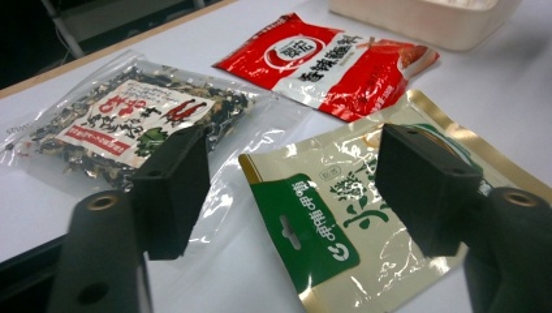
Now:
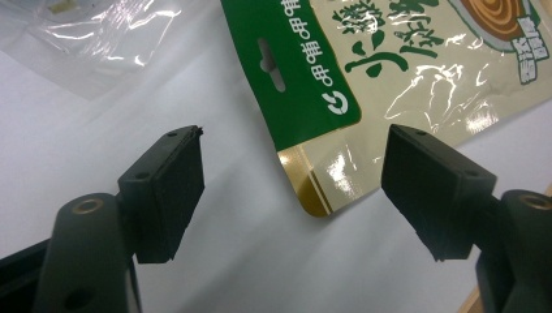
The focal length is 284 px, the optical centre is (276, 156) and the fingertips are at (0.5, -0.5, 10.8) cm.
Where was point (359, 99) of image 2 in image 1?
[357, 247]
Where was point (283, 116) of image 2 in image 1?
[299, 268]
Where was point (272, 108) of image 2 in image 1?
[292, 261]
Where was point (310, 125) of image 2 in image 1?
[321, 271]
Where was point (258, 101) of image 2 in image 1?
[281, 256]
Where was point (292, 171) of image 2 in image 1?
[310, 308]
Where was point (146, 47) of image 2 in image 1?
[211, 229]
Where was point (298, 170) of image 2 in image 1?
[315, 307]
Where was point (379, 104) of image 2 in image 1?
[373, 249]
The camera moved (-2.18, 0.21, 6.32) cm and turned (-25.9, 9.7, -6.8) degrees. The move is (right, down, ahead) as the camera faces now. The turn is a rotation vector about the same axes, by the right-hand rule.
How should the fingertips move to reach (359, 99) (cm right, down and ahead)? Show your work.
Same point in image 1: (357, 247)
Lens distortion: small
With the camera's turn undone = (357, 247) rotated by (25.9, -9.7, 6.8) degrees = (301, 120)
Parallax in x = 301 - 359 = -58 px
Pixels from centre = 301 - 276 = 25 px
Depth = (focal length * move right - pixels from centre * move ahead) / parallax = (284 * (-2.18) - 25 * 6.32) / (-58) = (-619.12 - 158) / (-58) = -777.12 / (-58) = 13.4 cm
Right of the camera = (x - centre x) * depth / focal length = (359 - 276) * 13.4 / 284 = 3.9 cm
Down from the camera = (y - centre y) * depth / focal length = (99 - 156) * 13.4 / 284 = -2.7 cm
From the fingertips = (right, down, depth) - fingertips = (3.9, -2.7, 13.4) - (0.5, -0.5, 10.8) = (3.4, -2.2, 2.6) cm
Between the fingers? no
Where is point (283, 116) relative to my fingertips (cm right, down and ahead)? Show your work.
Same point in image 1: (299, 268)
Lens distortion: small
With the camera's turn undone = (299, 268) rotated by (25.9, -9.7, 6.8) degrees = (245, 133)
Parallax in x = 245 - 283 = -38 px
Pixels from centre = 245 - 276 = -31 px
Depth = (focal length * move right - pixels from centre * move ahead) / parallax = (284 * (-2.18) - (-31) * 6.32) / (-38) = (-619.12 - (-195.92)) / (-38) = -423.2 / (-38) = 11.1 cm
Right of the camera = (x - centre x) * depth / focal length = (283 - 276) * 11.1 / 284 = 0.3 cm
Down from the camera = (y - centre y) * depth / focal length = (116 - 156) * 11.1 / 284 = -1.6 cm
From the fingertips = (right, down, depth) - fingertips = (0.3, -1.6, 11.1) - (0.5, -0.5, 10.8) = (-0.2, -1.1, 0.3) cm
Between the fingers? maybe
